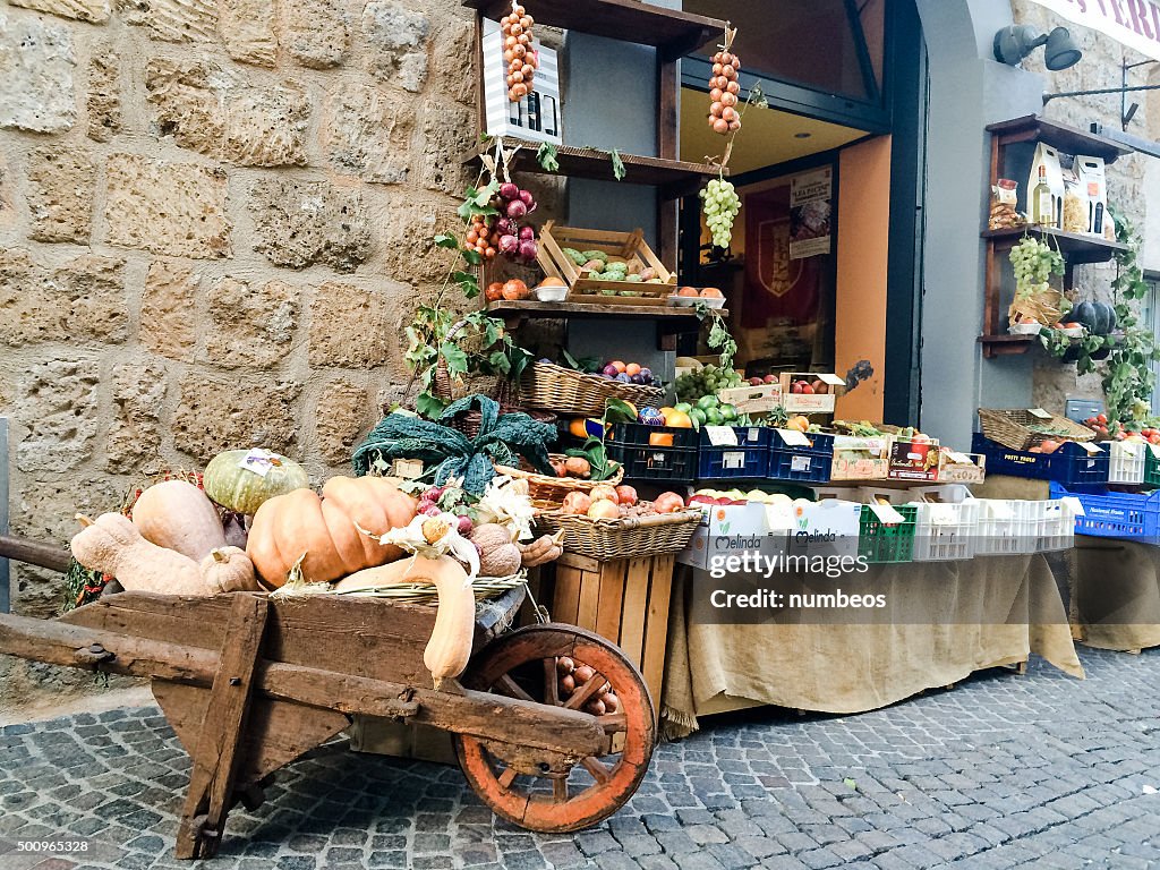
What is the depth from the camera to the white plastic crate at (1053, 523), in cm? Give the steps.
Edges: (1055, 499), (1055, 552)
Real size across the line of sight ≈ 27.1 cm
Apparent size = 552 − 499 = 53 px
Focal length ≈ 850 px
Distance = focal length × real size ÷ apparent size = 850 × 27.1 ÷ 53 = 434.6 cm
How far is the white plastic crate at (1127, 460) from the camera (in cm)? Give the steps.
Edges: (1127, 440), (1127, 485)
Real size across the line of sight ≈ 27.6 cm
Apparent size = 485 − 440 = 45 px
Distance = focal length × real size ÷ apparent size = 850 × 27.6 ÷ 45 = 521.3 cm
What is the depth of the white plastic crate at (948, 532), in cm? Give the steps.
Edges: (914, 532), (973, 532)
Real size across the line of sight ≈ 27.7 cm
Apparent size = 973 − 914 = 59 px
Distance = focal length × real size ÷ apparent size = 850 × 27.7 ÷ 59 = 399.1 cm
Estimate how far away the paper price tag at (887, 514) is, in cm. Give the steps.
Edges: (870, 505), (904, 521)
Real size across the line of sight ≈ 16.9 cm
Apparent size = √((904 − 870)² + (521 − 505)²) = 38 px
Distance = focal length × real size ÷ apparent size = 850 × 16.9 ÷ 38 = 378.0 cm
